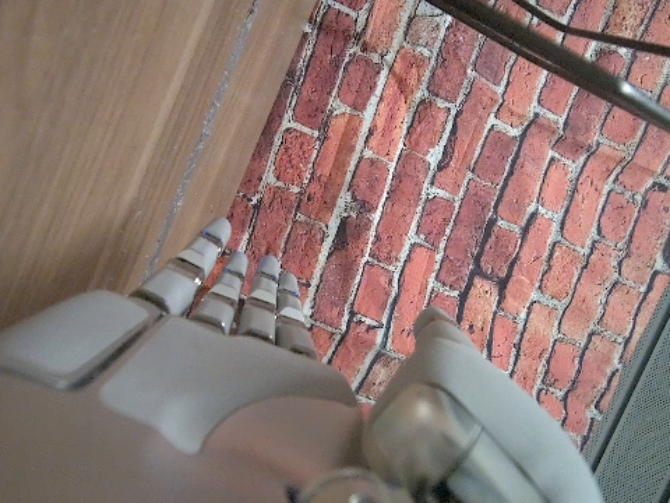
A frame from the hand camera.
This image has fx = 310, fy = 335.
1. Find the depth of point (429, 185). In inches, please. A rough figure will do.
23 in from the camera.
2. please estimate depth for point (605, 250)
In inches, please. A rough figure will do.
26 in from the camera.
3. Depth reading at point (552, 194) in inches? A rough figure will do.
That's 25 in.
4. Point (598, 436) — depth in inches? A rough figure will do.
51 in.
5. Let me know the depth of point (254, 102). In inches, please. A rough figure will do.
About 16 in.
